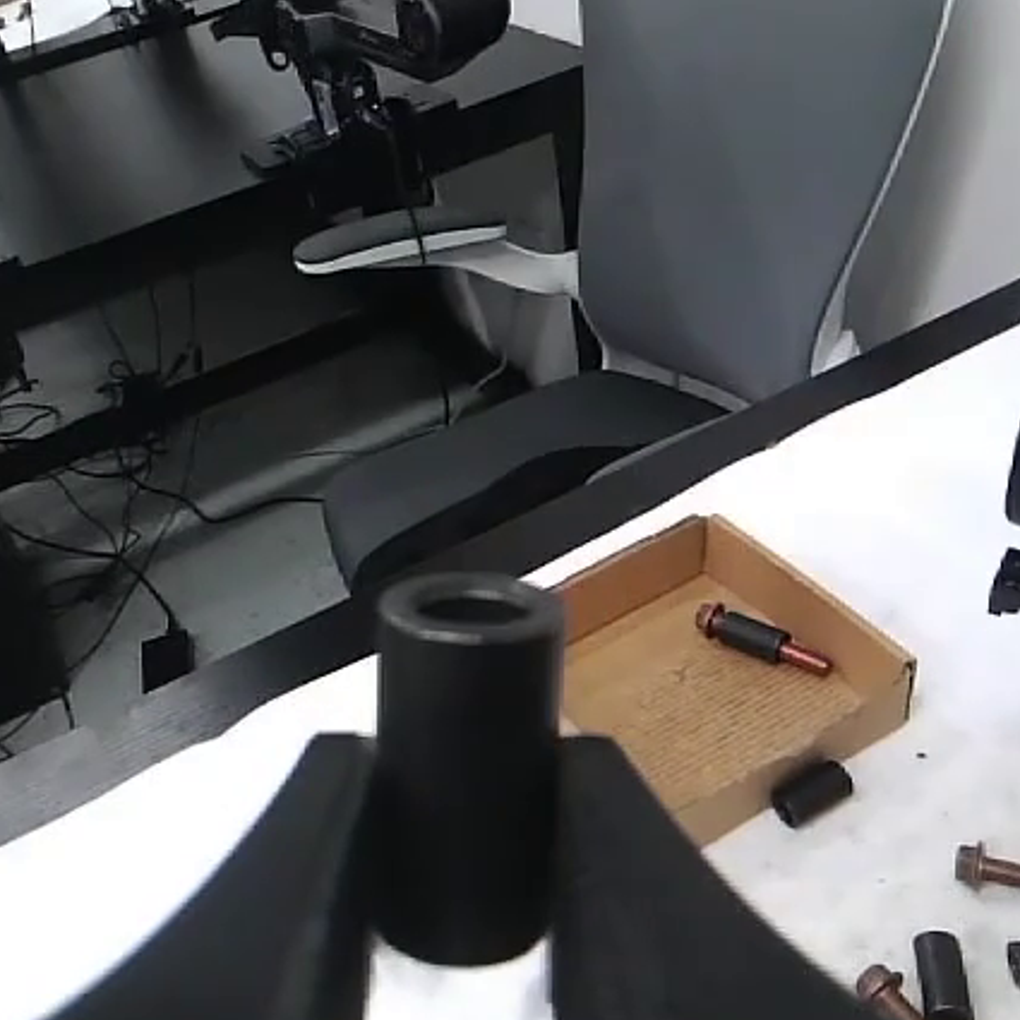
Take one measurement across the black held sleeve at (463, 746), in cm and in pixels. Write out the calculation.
True span ≈ 3.8 cm
Opposite edges: (457, 966), (469, 573)
Span in pixels = sqrt((469 - 457)^2 + (966 - 573)^2) = 393 px
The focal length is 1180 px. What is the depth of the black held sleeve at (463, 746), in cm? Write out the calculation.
Distance = focal length * true span / span in pixels = 1180 * 3.8 / 393 = 11.4 cm
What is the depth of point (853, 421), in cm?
77.7
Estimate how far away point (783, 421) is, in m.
0.793
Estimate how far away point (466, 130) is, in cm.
139.4
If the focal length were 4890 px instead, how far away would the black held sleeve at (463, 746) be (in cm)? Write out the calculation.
Distance = focal length * true span / span in pixels = 4890 * 3.8 / 393 = 47.3 cm
